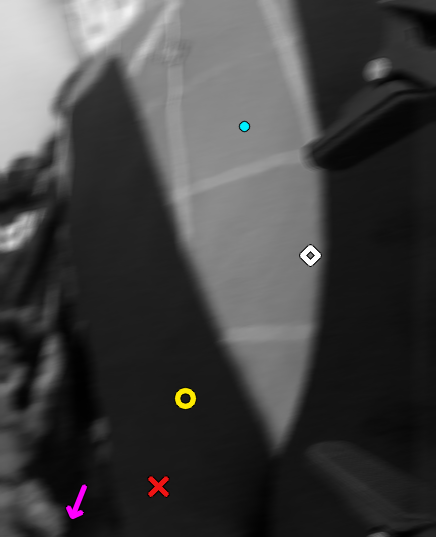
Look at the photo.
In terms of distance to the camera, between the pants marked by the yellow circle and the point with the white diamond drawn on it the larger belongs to the pants marked by the yellow circle.
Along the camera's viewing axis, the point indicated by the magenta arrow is 0.236 meters out.
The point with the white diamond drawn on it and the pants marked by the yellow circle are 0.144 meters apart.
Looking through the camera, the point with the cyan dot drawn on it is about 0.229 meters away.
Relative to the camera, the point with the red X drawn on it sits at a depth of 0.243 meters.
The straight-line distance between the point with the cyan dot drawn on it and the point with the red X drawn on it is 0.318 meters.
